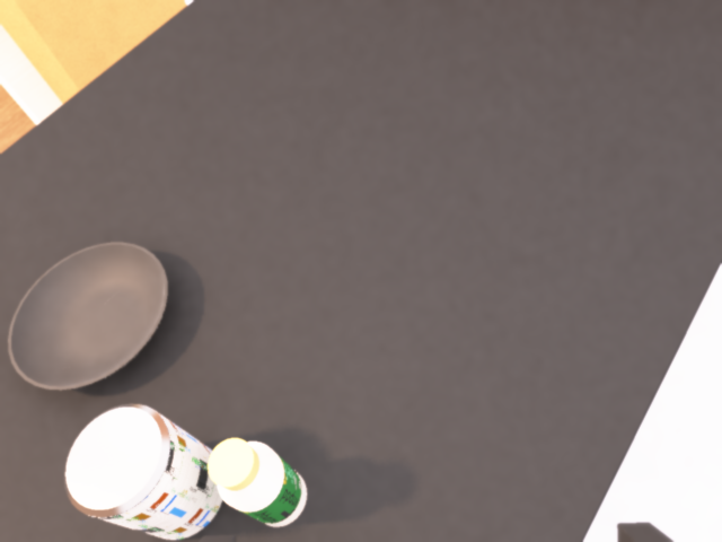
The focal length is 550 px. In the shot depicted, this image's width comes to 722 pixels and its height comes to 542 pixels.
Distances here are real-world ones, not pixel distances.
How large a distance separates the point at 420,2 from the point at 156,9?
972 mm

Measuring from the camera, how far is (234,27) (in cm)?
81.9

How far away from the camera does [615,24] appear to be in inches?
26.80

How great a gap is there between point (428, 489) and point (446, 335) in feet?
0.431

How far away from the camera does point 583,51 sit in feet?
2.178

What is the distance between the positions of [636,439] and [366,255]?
795mm

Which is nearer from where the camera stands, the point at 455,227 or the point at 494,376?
the point at 494,376

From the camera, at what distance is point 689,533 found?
0.958 meters

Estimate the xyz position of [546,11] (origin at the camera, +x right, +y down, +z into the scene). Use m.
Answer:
(0.240, -0.335, 0.716)

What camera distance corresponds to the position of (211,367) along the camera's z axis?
1.693 feet

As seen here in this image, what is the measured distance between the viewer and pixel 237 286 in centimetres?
56.2

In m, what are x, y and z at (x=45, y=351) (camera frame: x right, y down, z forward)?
(-0.310, 0.079, 0.544)

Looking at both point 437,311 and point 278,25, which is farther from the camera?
point 278,25

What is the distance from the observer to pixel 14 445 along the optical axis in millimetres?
507

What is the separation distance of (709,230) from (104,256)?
0.594m

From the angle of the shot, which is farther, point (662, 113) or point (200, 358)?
point (662, 113)

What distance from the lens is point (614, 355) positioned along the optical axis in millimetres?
458
